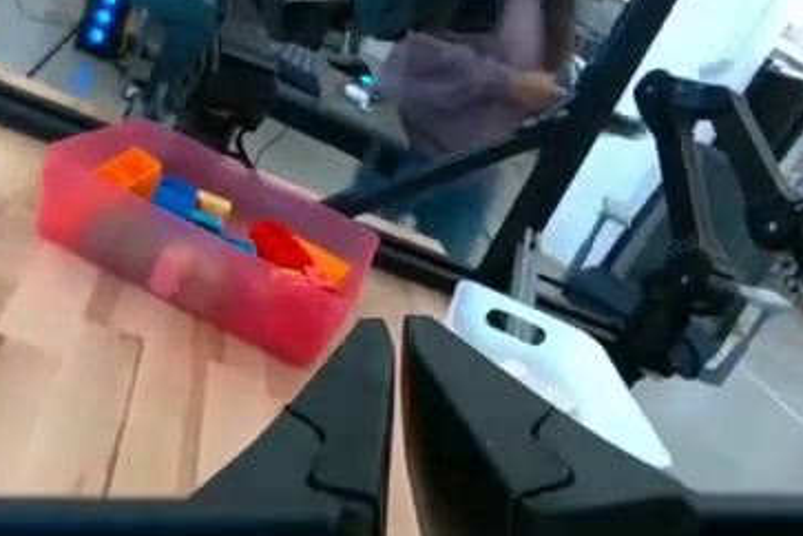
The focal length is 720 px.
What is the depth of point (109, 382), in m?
0.421
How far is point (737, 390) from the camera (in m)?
3.537
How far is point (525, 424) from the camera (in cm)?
7.1
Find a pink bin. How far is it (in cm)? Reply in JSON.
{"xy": [286, 315], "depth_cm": 52.0}
